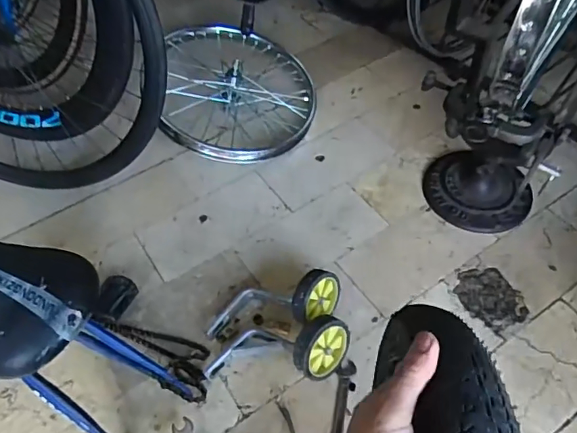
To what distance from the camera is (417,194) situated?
107.8cm

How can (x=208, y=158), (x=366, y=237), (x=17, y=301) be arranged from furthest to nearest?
1. (x=208, y=158)
2. (x=366, y=237)
3. (x=17, y=301)

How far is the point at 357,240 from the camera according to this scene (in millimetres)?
1015

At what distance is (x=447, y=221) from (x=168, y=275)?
573 mm

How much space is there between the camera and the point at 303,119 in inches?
47.01

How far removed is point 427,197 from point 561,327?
0.355 m

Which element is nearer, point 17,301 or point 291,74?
point 17,301

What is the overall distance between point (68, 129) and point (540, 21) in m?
0.920

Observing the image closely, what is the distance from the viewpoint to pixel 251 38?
4.181 feet

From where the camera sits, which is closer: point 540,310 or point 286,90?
point 540,310

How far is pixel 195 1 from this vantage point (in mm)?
1489

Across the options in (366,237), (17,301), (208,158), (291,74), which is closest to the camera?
(17,301)

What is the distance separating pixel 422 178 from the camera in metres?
1.102

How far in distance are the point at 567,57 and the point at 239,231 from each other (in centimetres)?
93.1

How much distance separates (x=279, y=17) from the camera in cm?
147.5

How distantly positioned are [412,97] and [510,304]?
59.0 centimetres

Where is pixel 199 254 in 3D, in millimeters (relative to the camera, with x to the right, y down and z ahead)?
(-175, 76, 983)

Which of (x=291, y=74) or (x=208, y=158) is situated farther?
(x=291, y=74)

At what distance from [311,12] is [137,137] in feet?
2.496

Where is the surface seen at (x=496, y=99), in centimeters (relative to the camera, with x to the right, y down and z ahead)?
(28.4, -15.9, 68.0)

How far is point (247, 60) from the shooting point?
126.7 cm

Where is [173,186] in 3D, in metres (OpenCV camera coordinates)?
(-0.254, -0.066, 1.098)

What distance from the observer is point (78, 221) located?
1.068m
